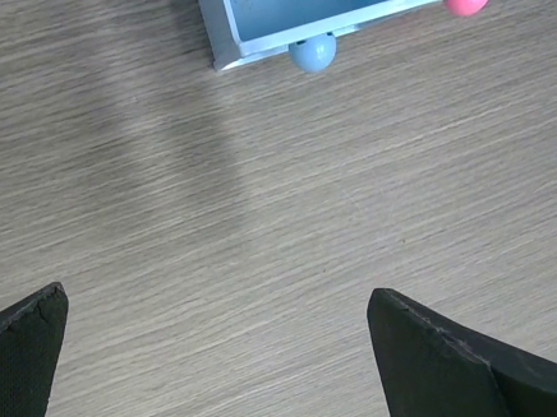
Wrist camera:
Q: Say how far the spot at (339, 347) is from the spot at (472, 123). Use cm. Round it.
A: 14cm
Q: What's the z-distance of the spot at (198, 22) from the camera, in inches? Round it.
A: 9in
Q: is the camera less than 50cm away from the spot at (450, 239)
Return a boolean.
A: True
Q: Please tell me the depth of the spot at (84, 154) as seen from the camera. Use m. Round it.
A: 0.22m
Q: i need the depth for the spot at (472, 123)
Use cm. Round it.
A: 28cm
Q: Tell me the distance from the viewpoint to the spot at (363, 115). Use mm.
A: 260mm
